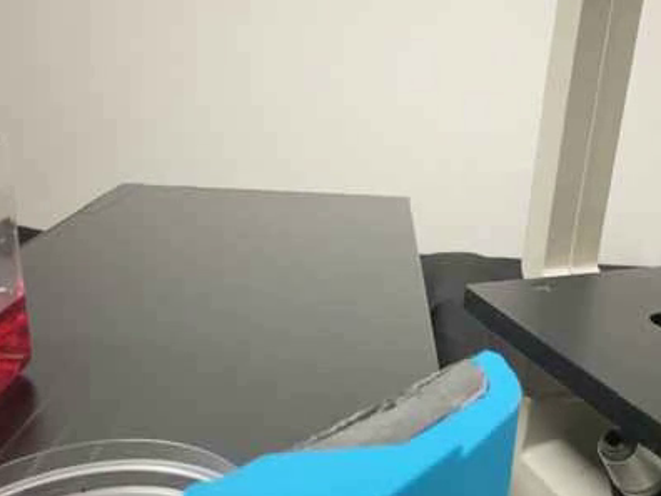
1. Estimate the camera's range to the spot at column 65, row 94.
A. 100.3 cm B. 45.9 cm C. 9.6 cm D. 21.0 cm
A.
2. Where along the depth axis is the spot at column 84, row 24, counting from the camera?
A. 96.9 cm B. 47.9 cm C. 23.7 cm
A.
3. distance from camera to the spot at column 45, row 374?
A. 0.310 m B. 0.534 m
A.
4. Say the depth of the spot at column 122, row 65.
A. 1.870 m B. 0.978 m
B.
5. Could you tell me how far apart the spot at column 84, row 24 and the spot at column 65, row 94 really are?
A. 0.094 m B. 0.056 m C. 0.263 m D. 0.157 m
A.
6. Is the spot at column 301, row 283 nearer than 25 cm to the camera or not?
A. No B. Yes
A.
